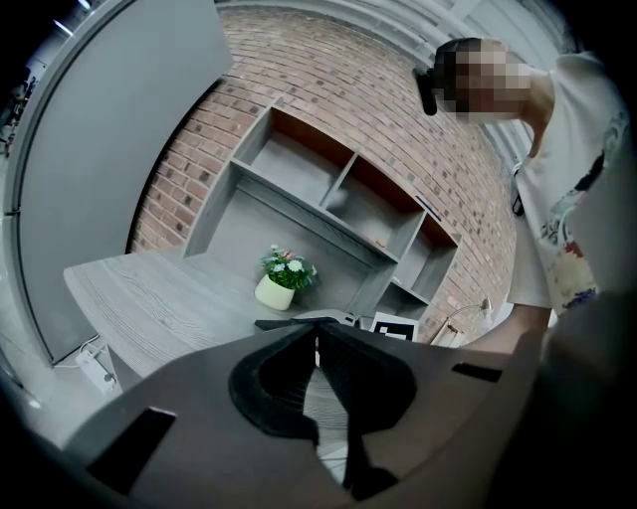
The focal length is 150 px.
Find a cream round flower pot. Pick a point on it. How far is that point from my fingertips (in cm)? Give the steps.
Where the fingertips would meet: at (327, 321), depth: about 11.0 cm
Cream round flower pot: at (271, 294), depth: about 44.4 cm
Ahead = object depth - fingertip depth = 44.4 - 11.0 = 33.4 cm
Right of the fingertips: about -15.0 cm
Down from the fingertips: about 7.9 cm
Distance = sqrt(ahead^2 + right^2 + down^2) = sqrt(33.4^2 + (-15.0)^2 + 7.9^2) = 37.5 cm
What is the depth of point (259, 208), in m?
0.51
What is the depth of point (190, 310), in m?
0.24
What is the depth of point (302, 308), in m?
0.56
